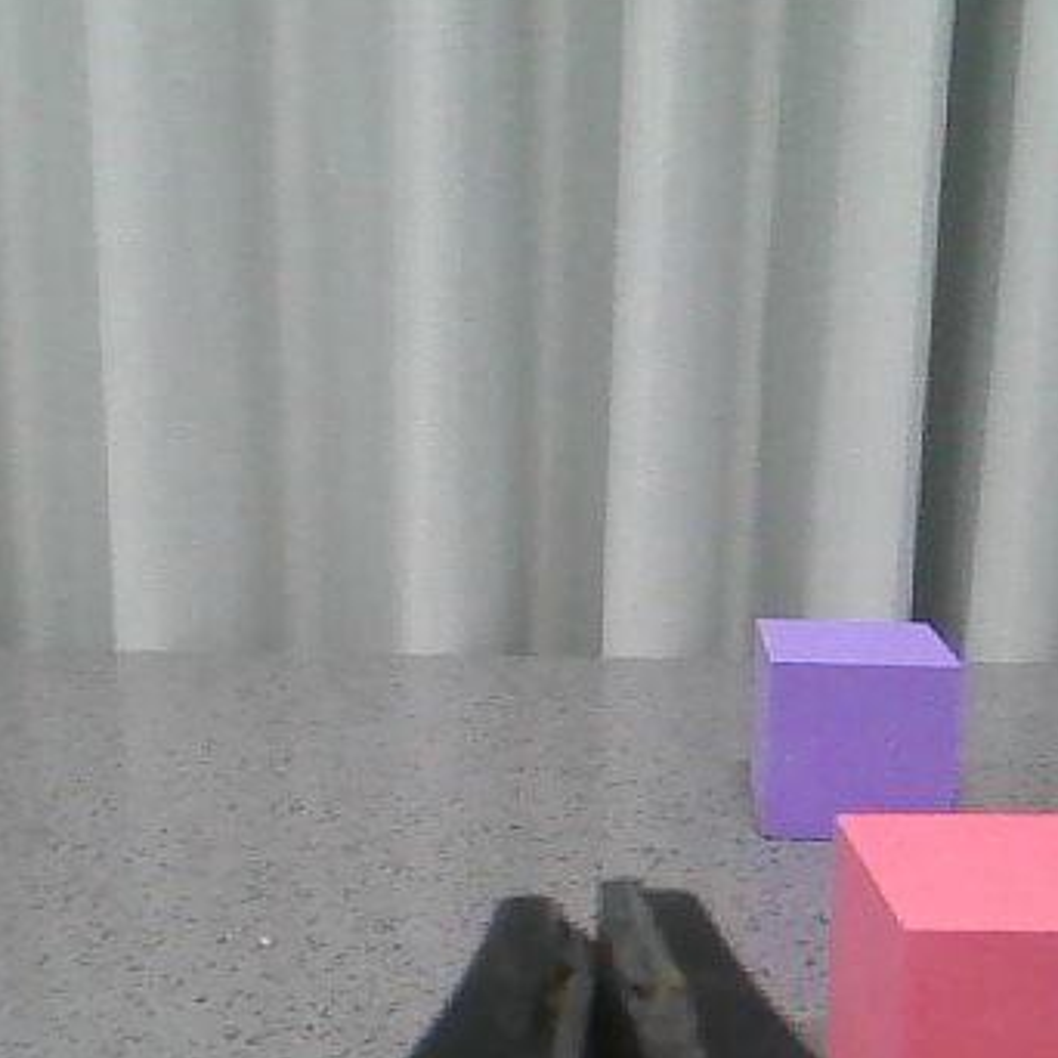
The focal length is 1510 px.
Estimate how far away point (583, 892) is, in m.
0.449
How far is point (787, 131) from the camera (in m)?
0.698
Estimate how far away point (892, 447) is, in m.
0.710
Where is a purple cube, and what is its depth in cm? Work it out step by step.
Position in the image: (858, 700)
Endpoints: (756, 727), (957, 733)
Apparent span = √((957 - 756)² + (733 - 727)²) = 201 px
Physical span ≈ 6.4 cm
Distance from the camera = focal length × physical span / apparent span = 1510 × 6.4 / 201 = 48.1 cm
